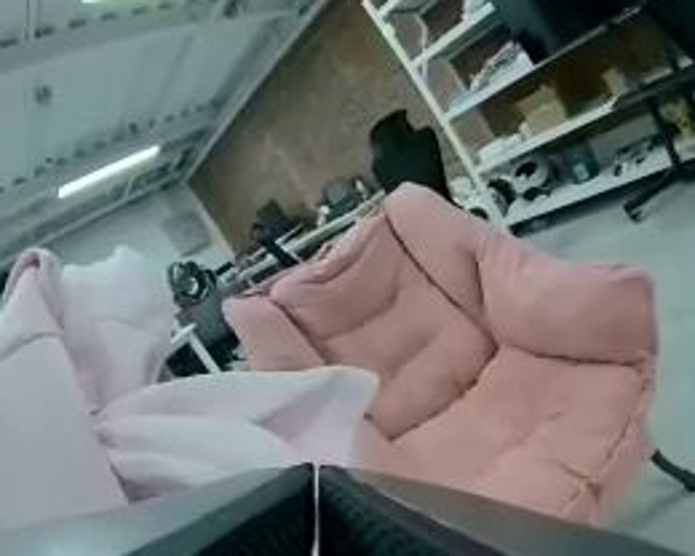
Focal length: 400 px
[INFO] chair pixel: (495, 351)
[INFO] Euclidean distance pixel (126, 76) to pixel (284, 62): 1.63 meters
